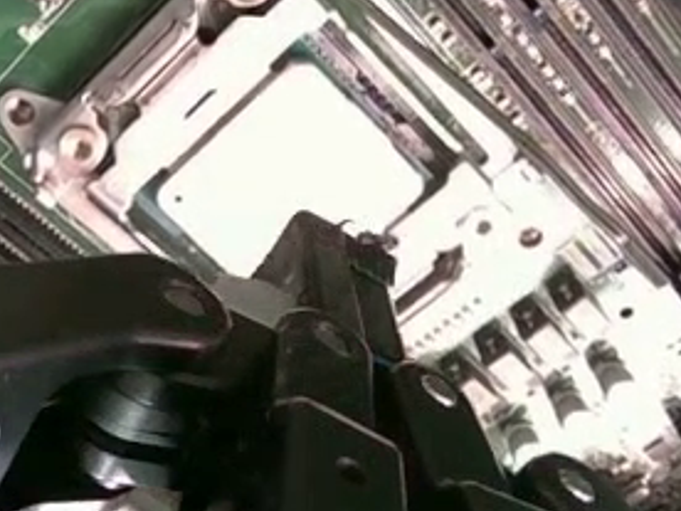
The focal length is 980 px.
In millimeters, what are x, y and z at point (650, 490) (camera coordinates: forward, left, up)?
(256, -80, -61)

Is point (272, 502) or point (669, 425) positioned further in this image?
point (669, 425)

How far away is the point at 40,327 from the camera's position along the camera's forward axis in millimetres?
94

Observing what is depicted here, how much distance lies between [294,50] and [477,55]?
0.035 m

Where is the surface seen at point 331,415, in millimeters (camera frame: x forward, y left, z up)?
(101, 1, -17)

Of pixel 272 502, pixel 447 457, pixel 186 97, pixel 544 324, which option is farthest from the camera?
pixel 544 324

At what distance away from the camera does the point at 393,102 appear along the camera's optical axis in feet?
0.642

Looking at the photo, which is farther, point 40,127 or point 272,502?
point 40,127

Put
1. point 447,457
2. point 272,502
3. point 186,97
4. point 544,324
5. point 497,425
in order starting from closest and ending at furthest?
point 272,502 < point 447,457 < point 186,97 < point 544,324 < point 497,425

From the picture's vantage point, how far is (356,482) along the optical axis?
0.306 feet

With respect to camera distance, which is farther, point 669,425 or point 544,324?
point 669,425

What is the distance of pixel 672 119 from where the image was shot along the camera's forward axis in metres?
0.203

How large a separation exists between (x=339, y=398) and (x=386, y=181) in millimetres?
95

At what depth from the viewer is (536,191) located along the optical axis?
0.691 feet

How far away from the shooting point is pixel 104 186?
193mm

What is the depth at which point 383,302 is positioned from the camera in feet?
0.482

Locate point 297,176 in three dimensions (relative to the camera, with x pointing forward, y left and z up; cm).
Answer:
(19.6, 0.9, 1.5)

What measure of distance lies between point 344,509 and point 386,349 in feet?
0.164

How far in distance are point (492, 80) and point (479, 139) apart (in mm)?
12

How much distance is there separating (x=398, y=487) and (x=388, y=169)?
110 mm

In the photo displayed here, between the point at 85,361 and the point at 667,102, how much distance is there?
0.143 m

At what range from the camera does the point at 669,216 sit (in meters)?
0.214

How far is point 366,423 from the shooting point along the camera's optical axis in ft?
0.349
